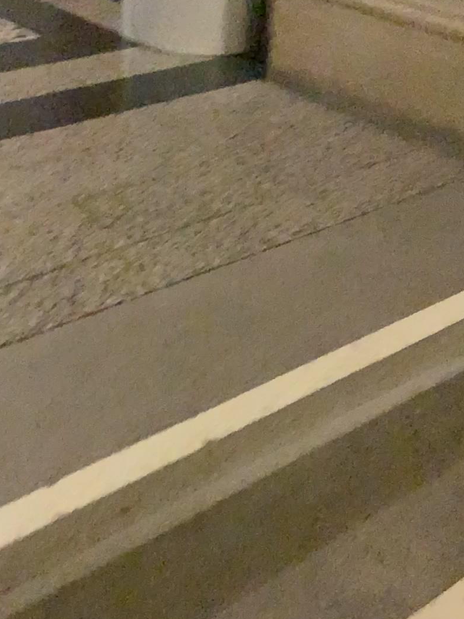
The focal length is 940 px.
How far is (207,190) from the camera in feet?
6.02

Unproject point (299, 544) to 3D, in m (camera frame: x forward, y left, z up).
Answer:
(1.28, -0.09, -0.32)

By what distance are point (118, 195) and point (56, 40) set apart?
1.06 meters

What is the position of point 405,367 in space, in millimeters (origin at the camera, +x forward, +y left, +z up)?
(1456, -265, -88)

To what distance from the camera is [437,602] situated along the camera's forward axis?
1207 millimetres

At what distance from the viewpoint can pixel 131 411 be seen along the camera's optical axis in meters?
1.23

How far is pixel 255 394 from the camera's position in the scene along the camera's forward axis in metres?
1.27

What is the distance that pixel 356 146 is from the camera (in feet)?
6.81

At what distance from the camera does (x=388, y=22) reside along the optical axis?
2.09 metres

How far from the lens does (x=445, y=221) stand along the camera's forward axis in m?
1.79

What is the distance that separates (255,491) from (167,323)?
0.28 m

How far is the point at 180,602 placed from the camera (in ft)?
3.86

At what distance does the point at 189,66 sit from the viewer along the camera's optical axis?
2.53 metres

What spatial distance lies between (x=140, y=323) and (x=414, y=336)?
0.42 m

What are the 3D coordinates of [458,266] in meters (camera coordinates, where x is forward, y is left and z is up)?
(1.64, -0.39, 0.08)
